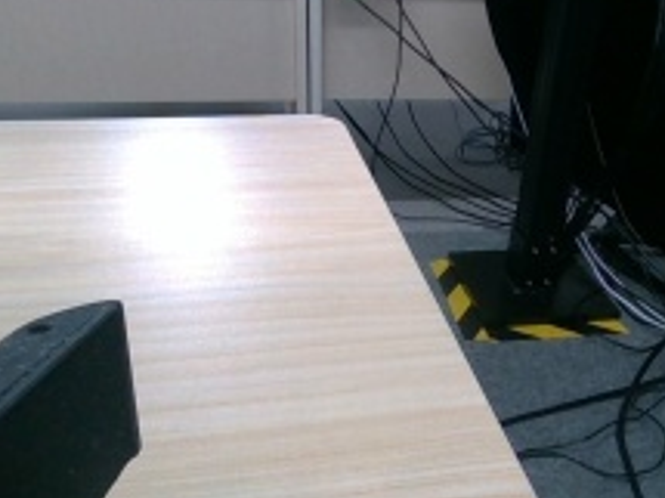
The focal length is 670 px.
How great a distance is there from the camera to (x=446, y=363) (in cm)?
21.5

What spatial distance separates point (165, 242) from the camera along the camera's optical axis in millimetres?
279

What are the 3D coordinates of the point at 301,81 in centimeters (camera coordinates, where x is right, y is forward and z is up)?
(-6.3, 149.8, 36.3)

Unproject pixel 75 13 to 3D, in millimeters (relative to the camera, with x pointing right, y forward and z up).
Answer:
(-514, 1428, 473)

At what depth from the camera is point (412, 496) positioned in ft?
0.54

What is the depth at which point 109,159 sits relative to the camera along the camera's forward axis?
0.36 meters

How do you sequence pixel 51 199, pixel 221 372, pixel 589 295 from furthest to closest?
1. pixel 589 295
2. pixel 51 199
3. pixel 221 372

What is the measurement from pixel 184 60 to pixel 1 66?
370 millimetres

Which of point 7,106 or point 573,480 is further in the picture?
point 7,106

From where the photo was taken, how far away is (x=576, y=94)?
1110 mm

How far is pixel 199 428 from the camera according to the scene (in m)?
0.19

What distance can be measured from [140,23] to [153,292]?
1.32m

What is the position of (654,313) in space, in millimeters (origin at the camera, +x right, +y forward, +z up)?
(592, 1182, -120)

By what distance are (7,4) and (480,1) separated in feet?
3.15

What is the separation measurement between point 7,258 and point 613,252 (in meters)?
1.25

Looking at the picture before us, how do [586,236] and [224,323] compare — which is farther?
[586,236]

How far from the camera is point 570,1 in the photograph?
1.05 metres

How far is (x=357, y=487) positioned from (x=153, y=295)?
0.366 feet

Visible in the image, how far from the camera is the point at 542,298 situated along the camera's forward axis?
1.25m

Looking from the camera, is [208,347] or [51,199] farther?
[51,199]

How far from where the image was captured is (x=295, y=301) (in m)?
0.24

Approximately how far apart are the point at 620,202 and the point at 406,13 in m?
0.61

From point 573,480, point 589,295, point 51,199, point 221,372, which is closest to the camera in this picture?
point 221,372
